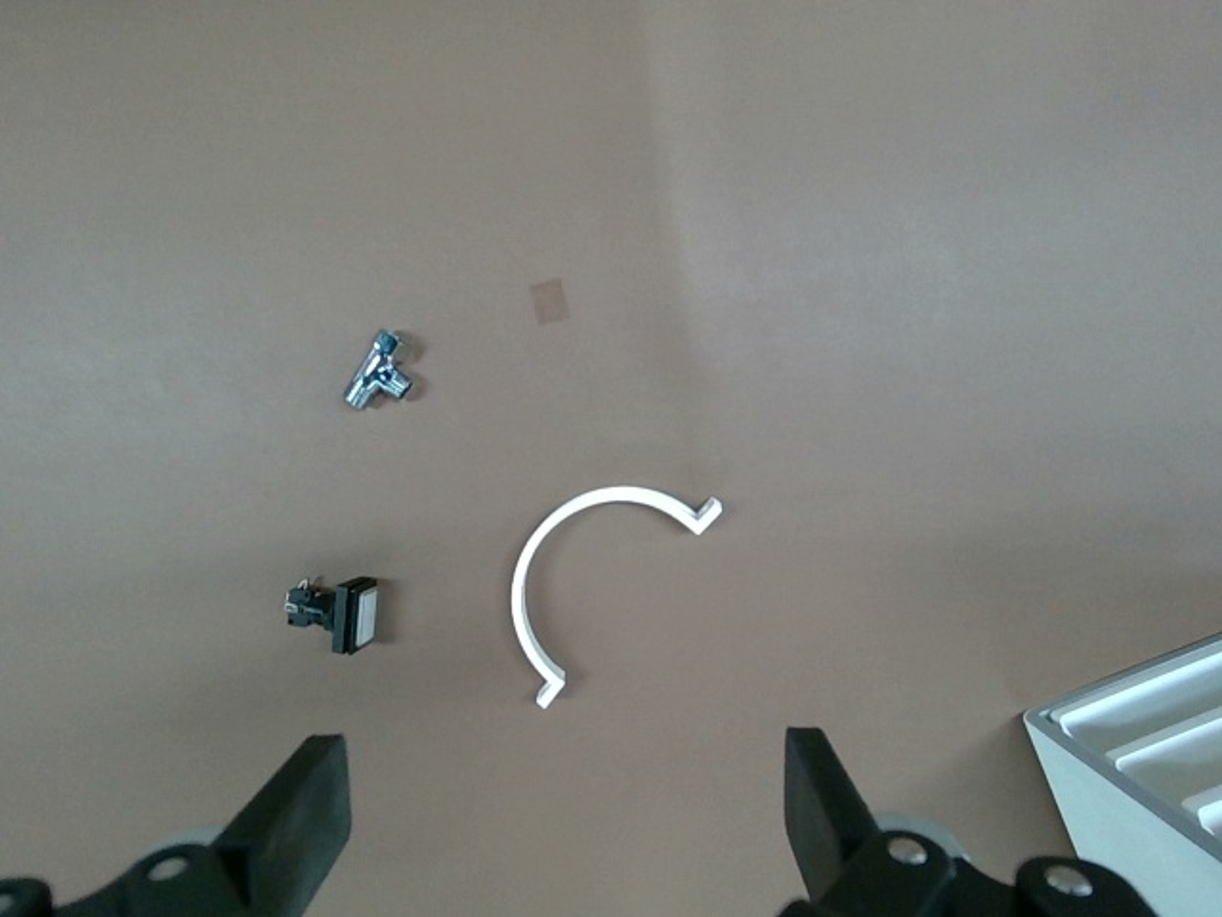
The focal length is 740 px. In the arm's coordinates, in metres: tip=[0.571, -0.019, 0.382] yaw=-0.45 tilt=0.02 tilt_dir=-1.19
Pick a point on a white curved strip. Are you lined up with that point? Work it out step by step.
White curved strip: at (694, 520)
Spot straight below the gripper: (597, 499)
Gap right in the image ≈ 0.070 m
Gap up in the image ≈ -0.016 m
Image right, in the arm's axes = (cos(yaw), sin(yaw)) = (cos(-0.45), sin(-0.45)) = (0.900, -0.435)
Image up, in the arm's axes = (-sin(yaw), cos(yaw)) = (0.435, 0.900)
Move = gap right × image right + gap up × image up = 0.070 × (0.900, -0.435) + (-0.016) × (0.435, 0.900) = (0.056, -0.045) m
Target = tip + move = (0.571, -0.019) + (0.056, -0.045) = (0.627, -0.064) m
Distance to move = √(0.056² + (-0.045)²) = 0.072 m
Lined up (within 0.02 m)? 0.072 ≥ 0.02, so no
